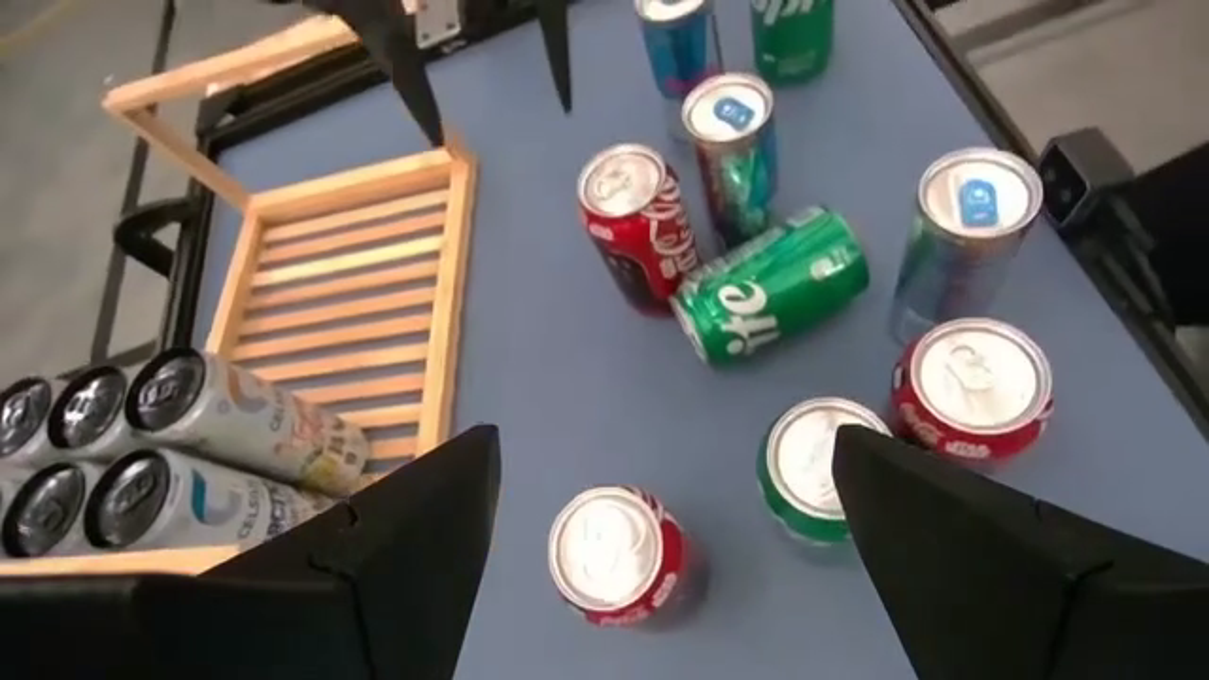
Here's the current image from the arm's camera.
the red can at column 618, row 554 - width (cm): 6.4
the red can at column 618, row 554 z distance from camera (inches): 11.0
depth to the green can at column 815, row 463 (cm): 27.4
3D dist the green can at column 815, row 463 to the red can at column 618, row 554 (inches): 3.8
